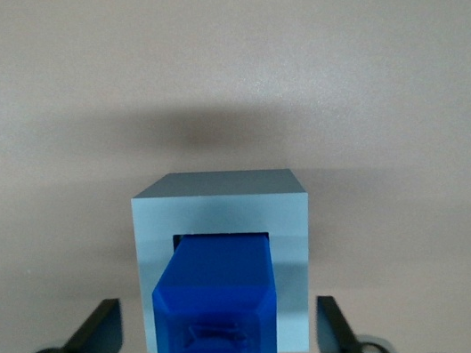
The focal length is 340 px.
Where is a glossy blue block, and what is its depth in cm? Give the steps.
Location: (215, 298)
Edge pixels: (154, 312), (276, 312)
Size in the image = 276 - 154 = 122 px
True size ~ 4.5 cm
Distance = focal length * true size / size in the image = 340 * 4.5 / 122 = 12.5 cm
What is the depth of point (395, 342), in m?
0.27
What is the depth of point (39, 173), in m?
0.25
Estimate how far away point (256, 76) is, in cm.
23.9
